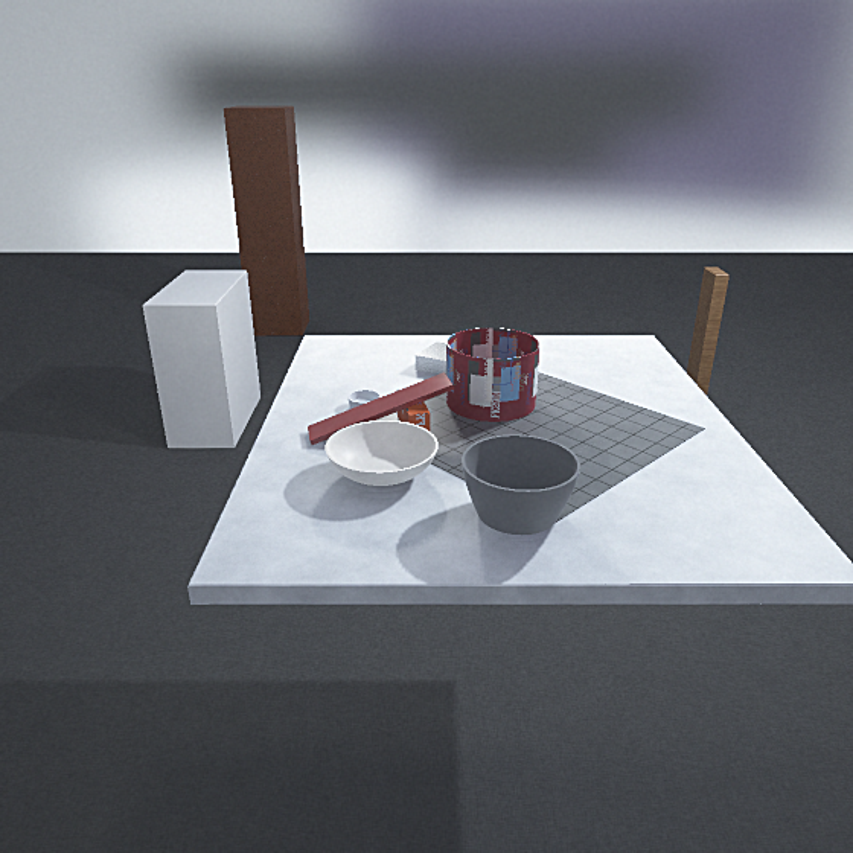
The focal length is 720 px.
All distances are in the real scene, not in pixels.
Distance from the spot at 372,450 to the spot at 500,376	23.2 centimetres
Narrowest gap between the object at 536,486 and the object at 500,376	19.0 centimetres
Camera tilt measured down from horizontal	26 deg
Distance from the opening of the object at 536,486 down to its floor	6.9 centimetres
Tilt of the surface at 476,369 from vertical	0 deg
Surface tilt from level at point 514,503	77 deg
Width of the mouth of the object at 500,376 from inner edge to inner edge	14.7 centimetres
